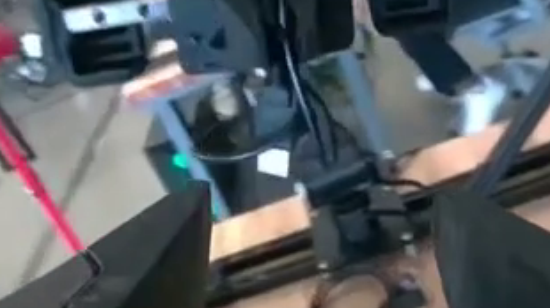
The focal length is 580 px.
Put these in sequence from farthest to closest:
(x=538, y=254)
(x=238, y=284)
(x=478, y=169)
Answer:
(x=238, y=284) → (x=478, y=169) → (x=538, y=254)

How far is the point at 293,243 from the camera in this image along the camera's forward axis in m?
0.785

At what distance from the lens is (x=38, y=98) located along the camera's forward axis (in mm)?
5289

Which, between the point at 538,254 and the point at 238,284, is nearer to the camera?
the point at 538,254

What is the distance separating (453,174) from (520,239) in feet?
2.414

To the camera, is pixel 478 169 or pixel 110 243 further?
pixel 478 169

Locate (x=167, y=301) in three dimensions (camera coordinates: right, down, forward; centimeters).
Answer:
(-1.4, 2.0, 7.8)

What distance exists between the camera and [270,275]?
75.3 centimetres

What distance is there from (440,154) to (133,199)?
2.484 m

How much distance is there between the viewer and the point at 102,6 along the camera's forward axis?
0.249 metres

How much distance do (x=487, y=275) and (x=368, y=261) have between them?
644 mm

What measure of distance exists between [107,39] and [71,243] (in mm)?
393

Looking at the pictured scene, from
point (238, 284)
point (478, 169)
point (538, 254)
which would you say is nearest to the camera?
point (538, 254)

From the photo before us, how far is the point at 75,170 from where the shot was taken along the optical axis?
3.735 metres

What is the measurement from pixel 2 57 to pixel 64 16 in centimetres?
23.7

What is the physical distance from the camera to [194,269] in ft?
0.304

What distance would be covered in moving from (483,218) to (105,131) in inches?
165.99

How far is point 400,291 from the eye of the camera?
64.9cm

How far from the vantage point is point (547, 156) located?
738 mm

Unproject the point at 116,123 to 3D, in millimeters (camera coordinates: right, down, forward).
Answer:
(-1154, -230, 4172)

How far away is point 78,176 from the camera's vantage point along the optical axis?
3.657 meters

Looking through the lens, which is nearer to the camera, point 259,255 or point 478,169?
point 478,169

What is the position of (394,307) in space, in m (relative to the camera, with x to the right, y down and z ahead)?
(0.131, 0.167, 0.639)
